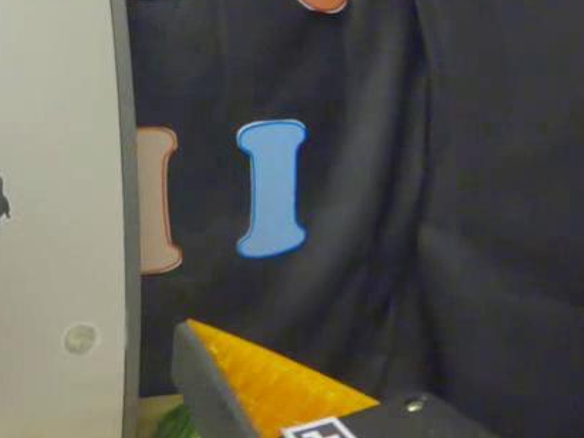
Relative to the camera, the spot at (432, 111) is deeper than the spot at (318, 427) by 105.4 cm.
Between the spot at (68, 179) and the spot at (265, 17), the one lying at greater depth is the spot at (265, 17).
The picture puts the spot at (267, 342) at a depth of 103.7 cm.
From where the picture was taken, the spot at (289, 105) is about 97.4 cm away.
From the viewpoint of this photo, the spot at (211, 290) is 94.2 cm away.
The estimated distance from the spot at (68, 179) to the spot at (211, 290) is 56.8 cm.
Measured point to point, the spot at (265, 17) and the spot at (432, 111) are 51.9 cm apart.
